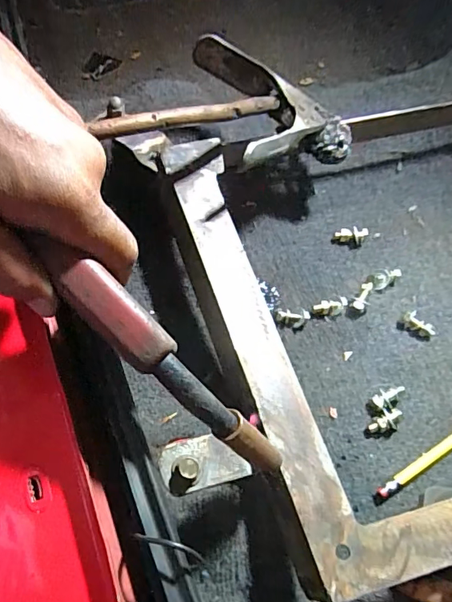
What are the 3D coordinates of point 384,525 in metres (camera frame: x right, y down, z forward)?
(0.100, 0.148, 0.301)

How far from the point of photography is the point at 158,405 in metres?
0.340

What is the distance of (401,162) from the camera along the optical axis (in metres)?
0.570

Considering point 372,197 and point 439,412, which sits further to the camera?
point 372,197

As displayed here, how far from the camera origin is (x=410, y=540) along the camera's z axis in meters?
0.299

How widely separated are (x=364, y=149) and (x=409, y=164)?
0.184 ft

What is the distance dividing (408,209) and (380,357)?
0.598 ft

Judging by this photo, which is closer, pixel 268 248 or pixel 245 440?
pixel 245 440

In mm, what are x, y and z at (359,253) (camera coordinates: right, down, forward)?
(123, -40, 497)

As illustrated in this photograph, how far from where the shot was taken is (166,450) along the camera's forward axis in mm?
306

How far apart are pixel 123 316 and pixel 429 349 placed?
1.098 ft

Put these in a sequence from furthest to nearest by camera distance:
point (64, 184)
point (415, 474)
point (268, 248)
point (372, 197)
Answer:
point (372, 197) > point (268, 248) > point (415, 474) > point (64, 184)

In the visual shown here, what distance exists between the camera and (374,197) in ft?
1.788

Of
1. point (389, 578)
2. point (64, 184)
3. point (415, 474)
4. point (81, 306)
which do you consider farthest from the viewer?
point (415, 474)

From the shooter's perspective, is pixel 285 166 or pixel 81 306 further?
pixel 285 166

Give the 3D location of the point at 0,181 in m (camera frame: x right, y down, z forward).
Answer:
(-0.088, -0.046, 0.171)

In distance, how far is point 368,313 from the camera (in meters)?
0.461

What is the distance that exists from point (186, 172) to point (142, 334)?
0.235 m

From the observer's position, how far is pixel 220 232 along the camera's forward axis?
38.5 cm

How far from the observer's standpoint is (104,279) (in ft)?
0.677

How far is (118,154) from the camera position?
0.409m

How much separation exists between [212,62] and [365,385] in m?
0.298

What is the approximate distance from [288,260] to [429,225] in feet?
0.525
